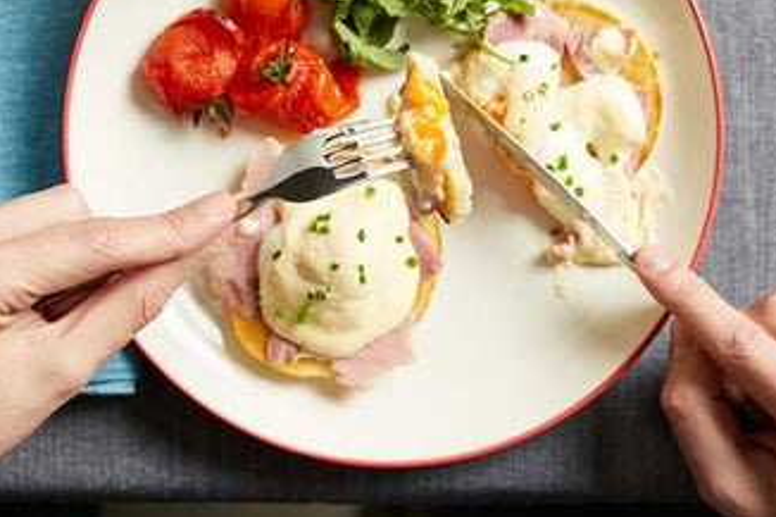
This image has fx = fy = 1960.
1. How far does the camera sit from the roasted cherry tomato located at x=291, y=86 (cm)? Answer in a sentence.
From the lens, the roasted cherry tomato located at x=291, y=86 is about 78.9 cm away.
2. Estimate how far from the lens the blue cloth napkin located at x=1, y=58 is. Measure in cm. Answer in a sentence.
The estimated depth of the blue cloth napkin located at x=1, y=58 from the camera is 81.6 cm.
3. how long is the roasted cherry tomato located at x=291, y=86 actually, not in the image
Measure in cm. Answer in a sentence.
From one end to the other, the roasted cherry tomato located at x=291, y=86 is roughly 5.0 cm.
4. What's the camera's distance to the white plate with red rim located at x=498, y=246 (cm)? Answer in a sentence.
In this image, the depth of the white plate with red rim located at x=498, y=246 is roughly 81.1 cm.
